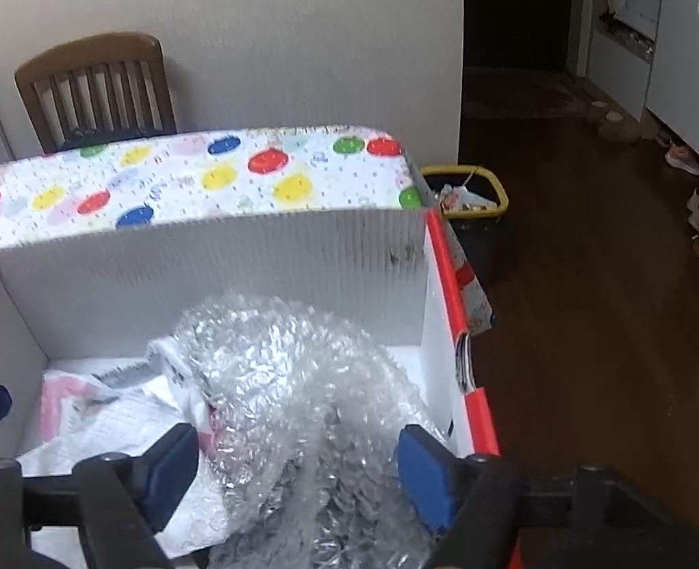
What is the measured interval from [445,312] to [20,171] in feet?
2.048

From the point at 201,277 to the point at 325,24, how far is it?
3.400 ft

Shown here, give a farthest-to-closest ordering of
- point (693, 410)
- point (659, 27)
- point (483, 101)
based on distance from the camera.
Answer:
point (483, 101) > point (659, 27) > point (693, 410)

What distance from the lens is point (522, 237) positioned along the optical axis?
1.605m

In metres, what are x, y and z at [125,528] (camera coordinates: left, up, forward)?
(0.032, -0.036, 0.064)

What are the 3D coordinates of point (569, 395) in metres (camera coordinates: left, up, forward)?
(-0.545, -0.263, 1.150)

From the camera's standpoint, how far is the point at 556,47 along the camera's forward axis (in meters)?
2.608

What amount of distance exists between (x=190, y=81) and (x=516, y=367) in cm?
108.6

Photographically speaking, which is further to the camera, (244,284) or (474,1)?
(474,1)

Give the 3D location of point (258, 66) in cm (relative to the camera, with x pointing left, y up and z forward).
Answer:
(21.5, 54.3, 117.2)

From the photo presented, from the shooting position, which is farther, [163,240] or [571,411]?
[571,411]

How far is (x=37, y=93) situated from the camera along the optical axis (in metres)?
1.104

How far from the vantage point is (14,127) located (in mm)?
1176

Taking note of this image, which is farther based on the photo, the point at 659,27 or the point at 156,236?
the point at 659,27

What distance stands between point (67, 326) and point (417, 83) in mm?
1137

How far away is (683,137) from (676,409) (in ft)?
4.418

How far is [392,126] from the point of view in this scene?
131.4cm

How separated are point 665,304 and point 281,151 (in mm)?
1351

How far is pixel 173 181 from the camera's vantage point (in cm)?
51.0

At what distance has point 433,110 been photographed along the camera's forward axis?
1.285 meters

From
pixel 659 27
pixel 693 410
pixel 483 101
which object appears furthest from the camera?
pixel 483 101

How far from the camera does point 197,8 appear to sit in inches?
41.44

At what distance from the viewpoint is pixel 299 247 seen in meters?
0.279
